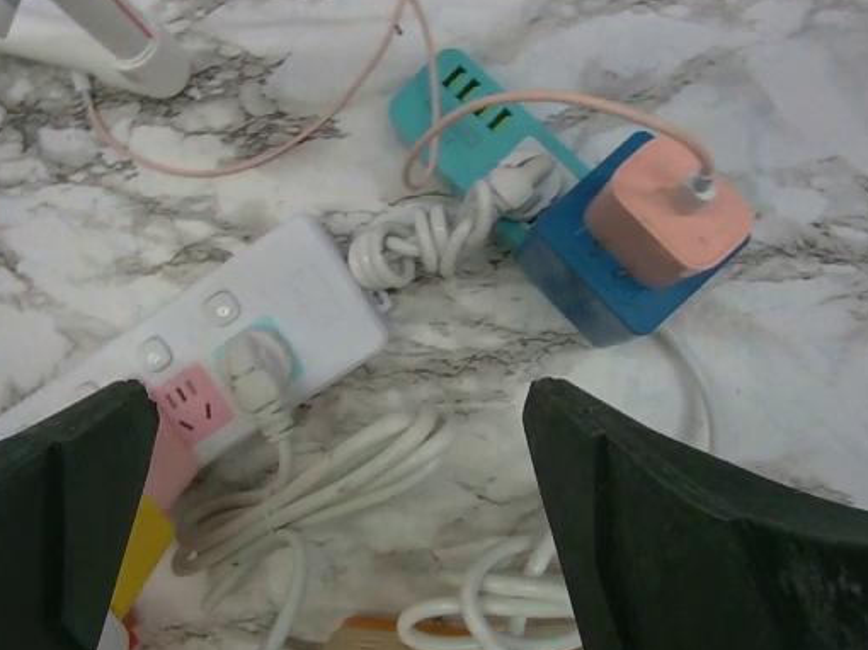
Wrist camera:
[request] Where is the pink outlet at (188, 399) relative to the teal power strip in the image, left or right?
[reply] left
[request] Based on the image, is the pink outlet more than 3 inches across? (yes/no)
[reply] no
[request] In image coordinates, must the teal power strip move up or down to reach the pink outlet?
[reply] down
